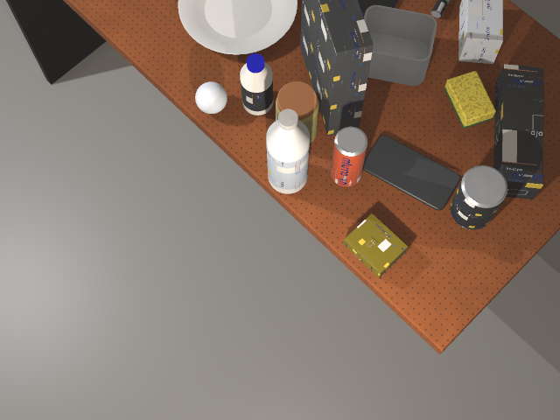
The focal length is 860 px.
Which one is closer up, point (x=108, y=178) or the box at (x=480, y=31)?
box at (x=480, y=31)
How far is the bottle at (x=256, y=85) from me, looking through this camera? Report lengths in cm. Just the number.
146
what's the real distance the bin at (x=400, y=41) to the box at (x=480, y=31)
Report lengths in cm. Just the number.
15
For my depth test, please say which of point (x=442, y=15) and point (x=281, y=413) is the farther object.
point (x=281, y=413)
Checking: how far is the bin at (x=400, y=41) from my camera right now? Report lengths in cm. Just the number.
160
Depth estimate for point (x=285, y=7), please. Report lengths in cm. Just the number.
162
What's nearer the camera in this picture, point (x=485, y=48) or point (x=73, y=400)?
point (x=485, y=48)
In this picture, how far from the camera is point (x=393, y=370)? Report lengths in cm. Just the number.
210
